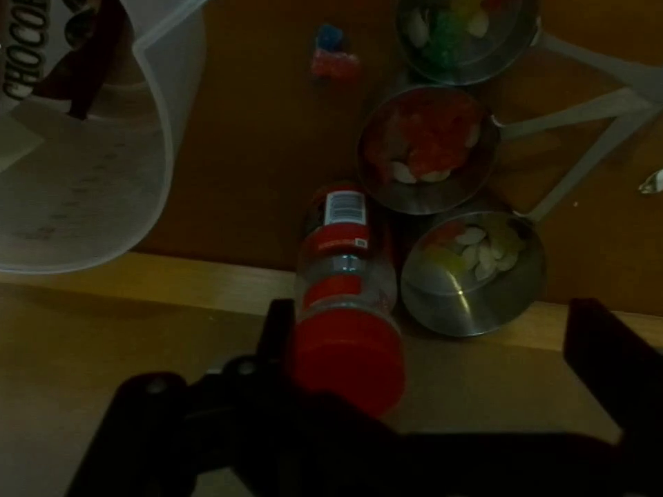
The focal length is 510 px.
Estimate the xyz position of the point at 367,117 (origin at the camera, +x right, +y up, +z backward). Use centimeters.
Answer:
(1.9, 6.8, -26.4)

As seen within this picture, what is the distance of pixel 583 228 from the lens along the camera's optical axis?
315mm

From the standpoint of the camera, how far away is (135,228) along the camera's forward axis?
0.611 feet

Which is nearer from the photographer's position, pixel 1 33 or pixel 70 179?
pixel 1 33

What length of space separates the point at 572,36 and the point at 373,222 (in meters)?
0.133

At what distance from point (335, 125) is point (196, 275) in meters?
0.129

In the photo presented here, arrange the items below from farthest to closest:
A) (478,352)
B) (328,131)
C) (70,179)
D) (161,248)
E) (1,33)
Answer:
(161,248)
(478,352)
(328,131)
(70,179)
(1,33)

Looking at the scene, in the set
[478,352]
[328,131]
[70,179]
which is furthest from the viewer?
[478,352]

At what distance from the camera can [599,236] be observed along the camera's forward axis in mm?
318

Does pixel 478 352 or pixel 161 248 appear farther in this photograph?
pixel 161 248

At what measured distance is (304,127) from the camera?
27.8cm

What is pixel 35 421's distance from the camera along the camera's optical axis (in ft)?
0.775

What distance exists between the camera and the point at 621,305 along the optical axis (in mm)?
353

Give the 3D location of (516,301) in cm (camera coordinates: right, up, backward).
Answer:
(11.1, -3.2, -30.3)

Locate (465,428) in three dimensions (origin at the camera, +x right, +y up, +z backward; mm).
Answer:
(70, -94, -263)

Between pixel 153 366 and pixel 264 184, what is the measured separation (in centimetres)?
11.8

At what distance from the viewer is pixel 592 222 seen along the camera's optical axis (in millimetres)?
312

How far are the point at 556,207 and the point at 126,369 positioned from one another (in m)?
0.262

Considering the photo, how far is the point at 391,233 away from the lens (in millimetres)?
287

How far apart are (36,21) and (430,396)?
0.818 ft

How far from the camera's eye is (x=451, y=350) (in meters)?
0.302

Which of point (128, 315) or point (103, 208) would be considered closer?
point (103, 208)

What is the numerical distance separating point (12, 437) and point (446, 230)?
244mm
